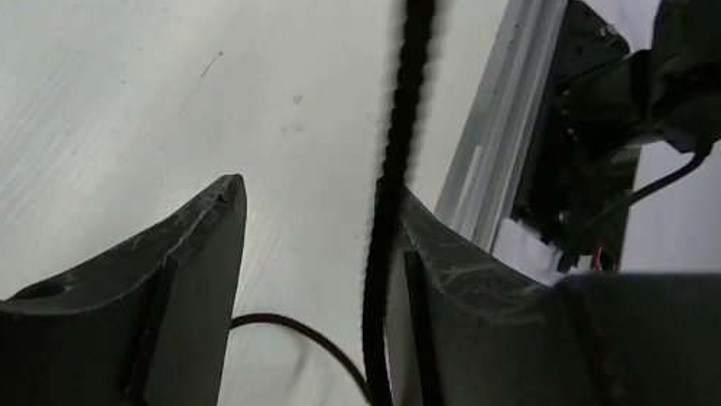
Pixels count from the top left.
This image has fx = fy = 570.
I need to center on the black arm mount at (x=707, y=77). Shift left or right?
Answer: right
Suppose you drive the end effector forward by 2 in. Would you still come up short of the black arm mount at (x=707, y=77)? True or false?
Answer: true
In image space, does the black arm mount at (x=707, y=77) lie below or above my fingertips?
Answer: above
